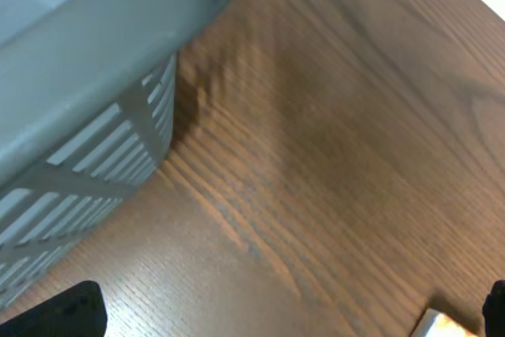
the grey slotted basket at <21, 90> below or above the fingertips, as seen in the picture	Above.
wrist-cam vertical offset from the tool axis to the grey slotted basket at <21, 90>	0.051 m up.
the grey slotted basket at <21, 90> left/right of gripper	Left.
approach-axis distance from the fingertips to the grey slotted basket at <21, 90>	0.006 m.
